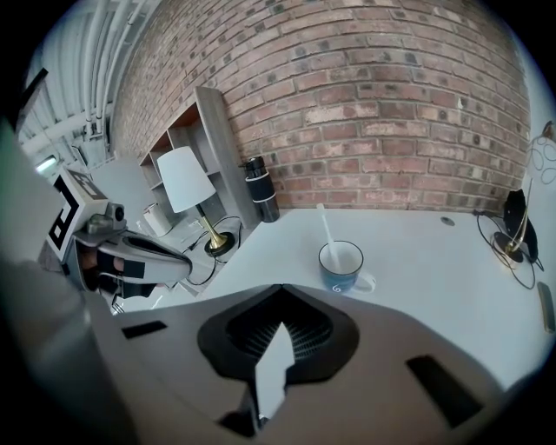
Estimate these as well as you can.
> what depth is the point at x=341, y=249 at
approximately 9.3 in
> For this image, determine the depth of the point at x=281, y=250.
approximately 15.5 in
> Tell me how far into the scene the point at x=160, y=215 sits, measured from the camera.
approximately 30.0 in
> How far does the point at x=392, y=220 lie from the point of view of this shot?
approximately 14.8 in
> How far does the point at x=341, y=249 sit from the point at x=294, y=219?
approximately 11.6 in
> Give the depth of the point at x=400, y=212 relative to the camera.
approximately 15.6 in
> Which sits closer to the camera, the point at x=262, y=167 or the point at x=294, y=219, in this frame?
the point at x=262, y=167
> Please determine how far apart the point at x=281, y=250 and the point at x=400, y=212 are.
approximately 18.2 in
